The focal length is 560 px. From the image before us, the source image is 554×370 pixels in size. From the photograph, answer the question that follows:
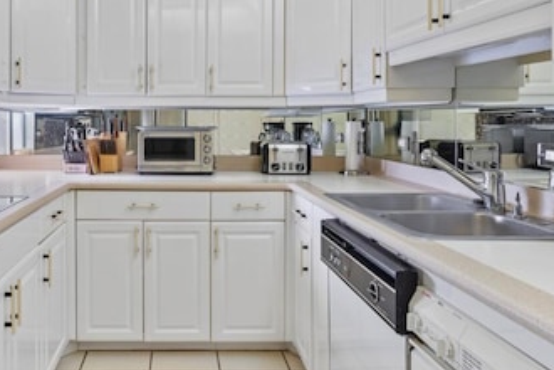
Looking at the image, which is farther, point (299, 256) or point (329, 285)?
point (299, 256)

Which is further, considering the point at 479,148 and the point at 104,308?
the point at 104,308

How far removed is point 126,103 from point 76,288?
1.07 m

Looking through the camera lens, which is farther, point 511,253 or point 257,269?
point 257,269

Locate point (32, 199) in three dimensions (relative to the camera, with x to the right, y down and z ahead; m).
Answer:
(-0.97, 0.06, 2.11)

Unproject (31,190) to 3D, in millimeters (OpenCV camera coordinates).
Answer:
(-1100, 32, 2370)

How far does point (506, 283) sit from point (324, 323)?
1212mm

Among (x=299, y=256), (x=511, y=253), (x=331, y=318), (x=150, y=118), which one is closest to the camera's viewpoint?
(x=511, y=253)

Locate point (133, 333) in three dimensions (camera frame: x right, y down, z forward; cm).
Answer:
(-75, 76, 288)

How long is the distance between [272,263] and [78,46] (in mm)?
1629

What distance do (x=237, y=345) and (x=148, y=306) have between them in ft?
1.68

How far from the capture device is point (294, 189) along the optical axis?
9.30ft

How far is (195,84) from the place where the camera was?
314cm

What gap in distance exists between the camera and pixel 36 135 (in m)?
3.38

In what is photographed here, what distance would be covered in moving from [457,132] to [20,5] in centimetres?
227

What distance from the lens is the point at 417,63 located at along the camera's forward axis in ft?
8.11

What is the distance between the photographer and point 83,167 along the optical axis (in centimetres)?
317

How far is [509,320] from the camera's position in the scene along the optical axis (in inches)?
45.3

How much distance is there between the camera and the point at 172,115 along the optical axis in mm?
3348

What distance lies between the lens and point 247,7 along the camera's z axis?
3160 mm

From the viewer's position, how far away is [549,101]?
206 centimetres

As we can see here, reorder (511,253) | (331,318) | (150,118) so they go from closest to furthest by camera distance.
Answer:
(511,253) < (331,318) < (150,118)

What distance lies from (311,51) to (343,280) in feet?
5.03
